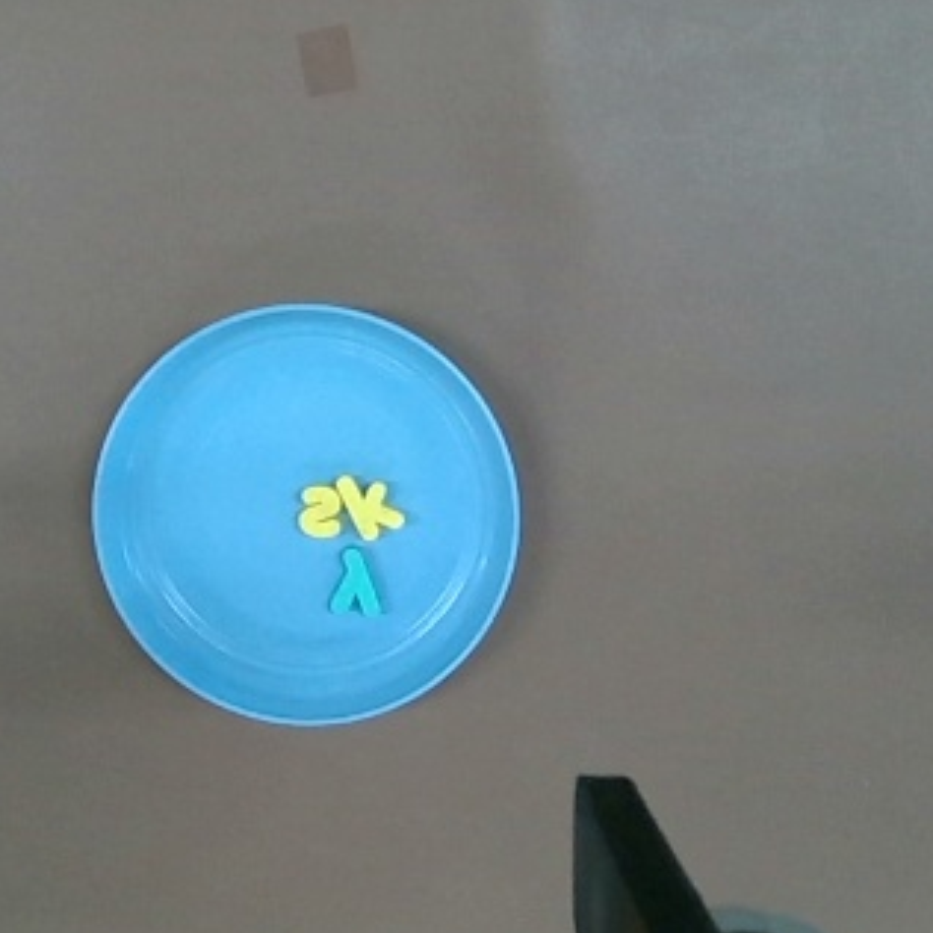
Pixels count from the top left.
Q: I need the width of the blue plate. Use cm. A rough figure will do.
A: ~20 cm
